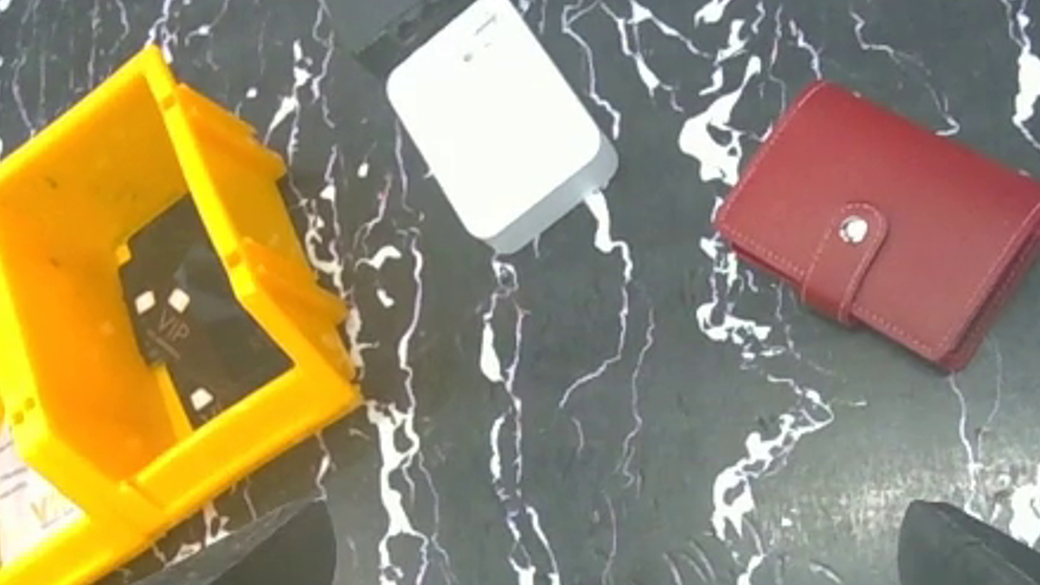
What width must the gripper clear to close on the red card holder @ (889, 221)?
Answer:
around 4.2 in
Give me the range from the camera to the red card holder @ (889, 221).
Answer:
around 14.6 in
